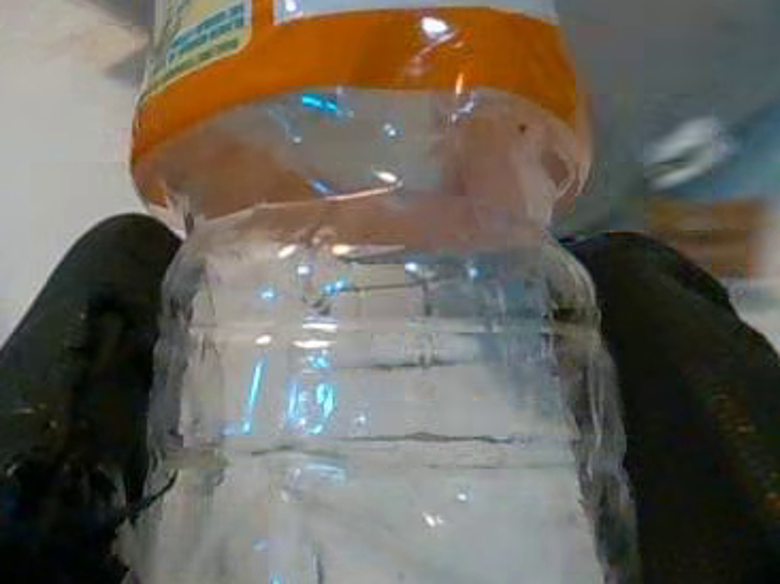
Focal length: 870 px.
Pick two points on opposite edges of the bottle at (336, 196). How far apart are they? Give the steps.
Actual size: about 4.3 cm
Edges: (145, 196), (570, 196)
Apparent size = 570 - 145 = 425 px
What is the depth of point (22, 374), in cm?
6.8
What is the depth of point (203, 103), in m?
0.081
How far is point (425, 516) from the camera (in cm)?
6.7
